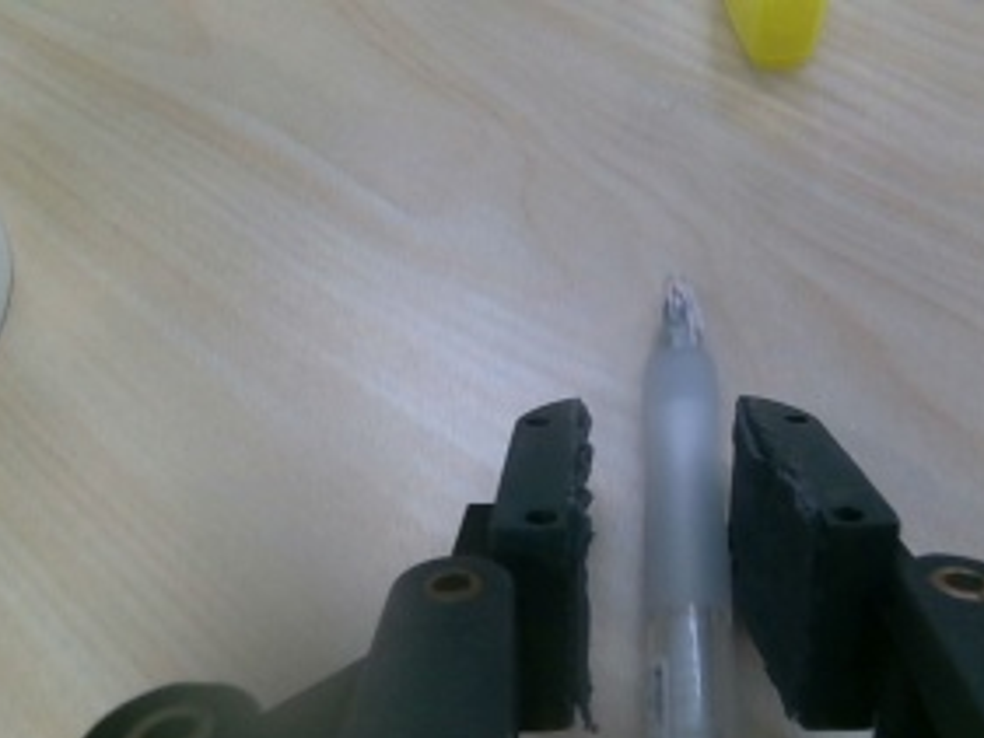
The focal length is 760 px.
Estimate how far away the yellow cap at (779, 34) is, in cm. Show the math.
Actual size: about 1.5 cm
Edge pixels: (740, 34), (817, 34)
Size in pixels = 817 - 740 = 77 px
Distance from the camera = focal length * actual size / size in pixels = 760 * 1.5 / 77 = 14.8 cm
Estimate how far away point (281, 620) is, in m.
0.112
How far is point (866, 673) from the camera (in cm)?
7.4
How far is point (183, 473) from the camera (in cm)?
12.3
